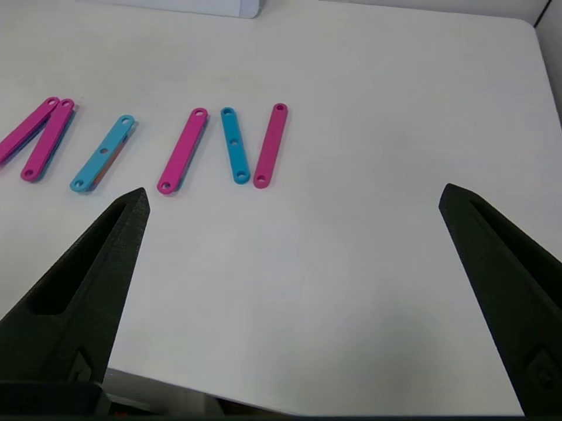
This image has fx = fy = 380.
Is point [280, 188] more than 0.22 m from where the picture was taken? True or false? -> True
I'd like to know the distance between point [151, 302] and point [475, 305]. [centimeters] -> The distance is about 28.2 cm.
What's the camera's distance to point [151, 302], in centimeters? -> I'd estimate 33.4 cm.
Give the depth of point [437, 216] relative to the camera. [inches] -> About 15.1 in.
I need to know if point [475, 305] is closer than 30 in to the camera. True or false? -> True
